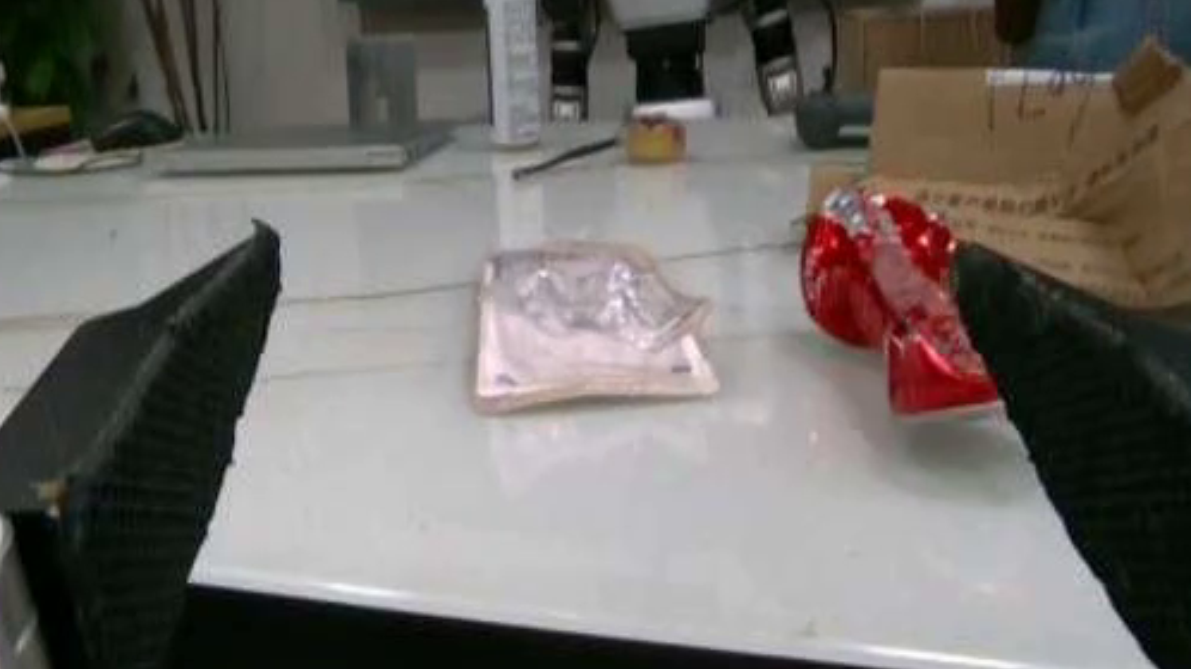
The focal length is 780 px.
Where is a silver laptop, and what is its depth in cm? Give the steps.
Pixel: (290, 149)
Opposite edges: (151, 153), (438, 147)
Size in pixels = √((438 - 151)² + (153 - 147)²) = 287 px
Physical size ≈ 31.2 cm
Depth = focal length × physical size / size in pixels = 780 × 31.2 / 287 = 84.8 cm
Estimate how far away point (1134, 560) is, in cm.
8.7
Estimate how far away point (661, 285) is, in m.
0.440
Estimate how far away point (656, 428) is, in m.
0.317
